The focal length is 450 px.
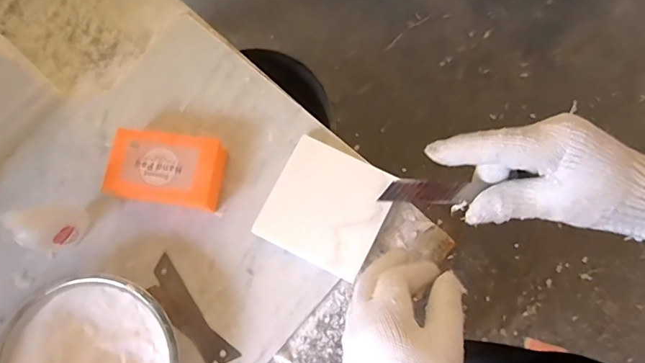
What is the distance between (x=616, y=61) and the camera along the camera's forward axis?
53.47 inches

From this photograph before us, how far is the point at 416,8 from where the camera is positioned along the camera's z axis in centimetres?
140.6

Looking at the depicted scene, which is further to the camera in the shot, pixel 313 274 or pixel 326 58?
pixel 326 58

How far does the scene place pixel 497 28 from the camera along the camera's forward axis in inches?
53.67

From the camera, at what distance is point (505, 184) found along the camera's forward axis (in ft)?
1.04

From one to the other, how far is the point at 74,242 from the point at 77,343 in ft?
0.30

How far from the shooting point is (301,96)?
1.02 m

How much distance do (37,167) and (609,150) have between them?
0.48 metres

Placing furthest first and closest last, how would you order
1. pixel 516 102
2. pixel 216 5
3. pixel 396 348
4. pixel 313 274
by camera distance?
pixel 216 5
pixel 516 102
pixel 313 274
pixel 396 348

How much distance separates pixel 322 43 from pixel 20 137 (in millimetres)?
1101

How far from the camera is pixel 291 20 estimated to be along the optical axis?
147.6 cm

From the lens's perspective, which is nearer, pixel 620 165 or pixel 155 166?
pixel 620 165

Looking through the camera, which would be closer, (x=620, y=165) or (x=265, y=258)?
(x=620, y=165)

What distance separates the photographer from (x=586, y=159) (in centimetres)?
28.2

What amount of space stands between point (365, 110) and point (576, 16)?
2.409ft

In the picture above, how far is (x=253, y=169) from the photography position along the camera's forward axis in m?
0.42

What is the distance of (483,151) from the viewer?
30.0 cm

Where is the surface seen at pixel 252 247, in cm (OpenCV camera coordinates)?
(-6.2, 5.9, 40.4)

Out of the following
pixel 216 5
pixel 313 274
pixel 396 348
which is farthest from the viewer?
pixel 216 5

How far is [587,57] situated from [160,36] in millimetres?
1331

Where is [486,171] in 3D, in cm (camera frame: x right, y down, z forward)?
(12.0, -0.7, 32.8)

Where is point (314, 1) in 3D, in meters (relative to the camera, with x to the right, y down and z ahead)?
(-0.022, -0.572, 1.472)

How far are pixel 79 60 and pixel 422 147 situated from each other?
3.369 ft
